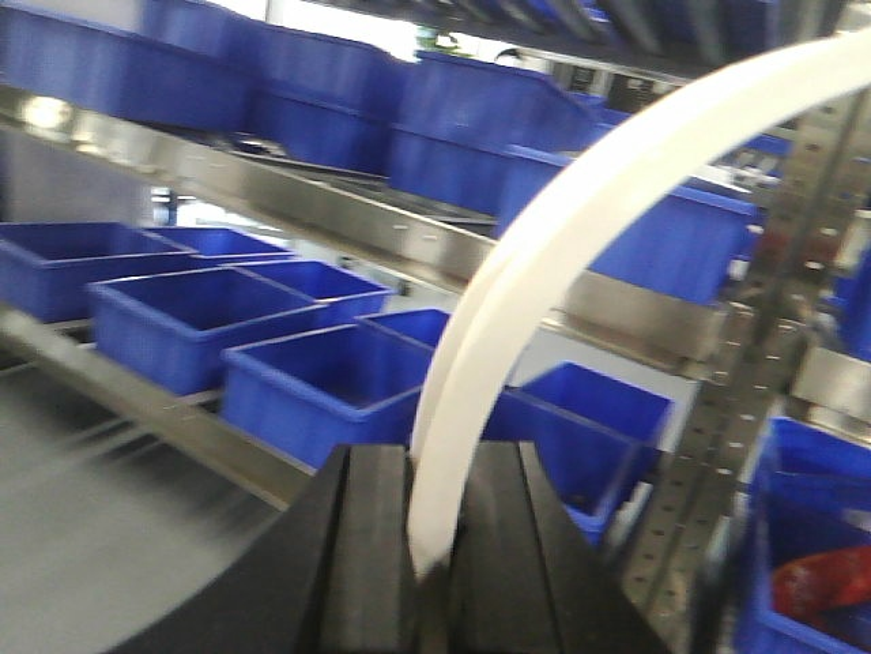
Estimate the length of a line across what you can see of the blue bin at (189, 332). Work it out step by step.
Physical size ≈ 57.1 cm
Opposite edges: (97, 343), (317, 317)
Size in the image = √((317 − 97)² + (343 − 317)²) = 222 px
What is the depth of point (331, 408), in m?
1.338
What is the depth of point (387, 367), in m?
1.886
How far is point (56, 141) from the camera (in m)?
1.441
